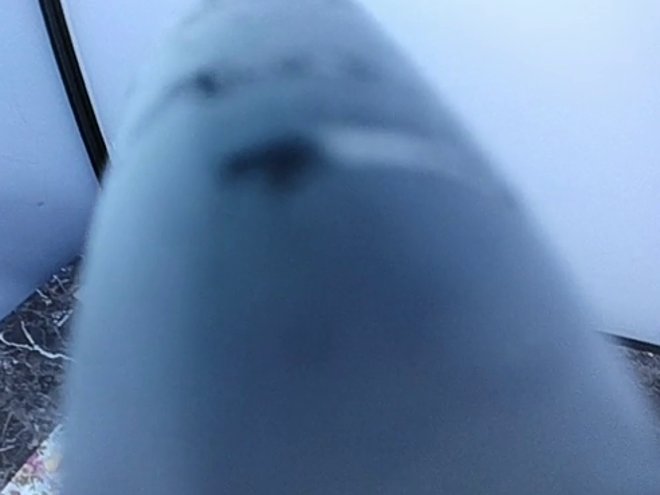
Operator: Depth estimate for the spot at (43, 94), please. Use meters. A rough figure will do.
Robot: Somewhere near 0.69 m.
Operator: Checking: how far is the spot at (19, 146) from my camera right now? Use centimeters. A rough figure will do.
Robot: Somewhere near 67 cm.
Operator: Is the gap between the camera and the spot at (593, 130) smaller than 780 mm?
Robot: yes
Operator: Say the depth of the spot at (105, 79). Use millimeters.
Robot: Estimated at 705 mm.
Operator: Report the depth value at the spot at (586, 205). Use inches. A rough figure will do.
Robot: About 18 in.
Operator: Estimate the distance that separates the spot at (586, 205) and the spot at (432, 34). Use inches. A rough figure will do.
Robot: The distance is about 10 in.
